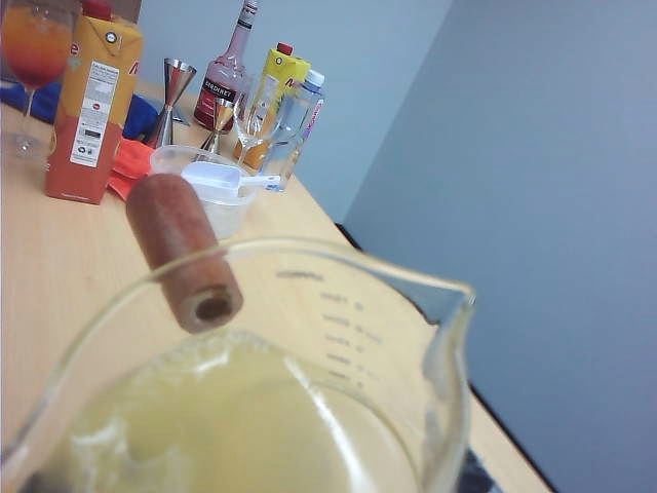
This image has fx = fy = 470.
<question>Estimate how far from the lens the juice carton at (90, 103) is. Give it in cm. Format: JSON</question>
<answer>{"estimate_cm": 55.4}</answer>
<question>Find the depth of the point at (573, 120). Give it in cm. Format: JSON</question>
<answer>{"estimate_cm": 161.0}</answer>
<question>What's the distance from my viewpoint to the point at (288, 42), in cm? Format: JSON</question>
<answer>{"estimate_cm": 191.2}</answer>
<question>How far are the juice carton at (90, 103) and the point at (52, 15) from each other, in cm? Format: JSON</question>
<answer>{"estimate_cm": 14.0}</answer>
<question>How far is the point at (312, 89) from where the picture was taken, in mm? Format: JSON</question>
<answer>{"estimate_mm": 846}</answer>
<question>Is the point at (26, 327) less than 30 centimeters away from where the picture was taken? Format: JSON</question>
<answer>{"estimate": false}</answer>
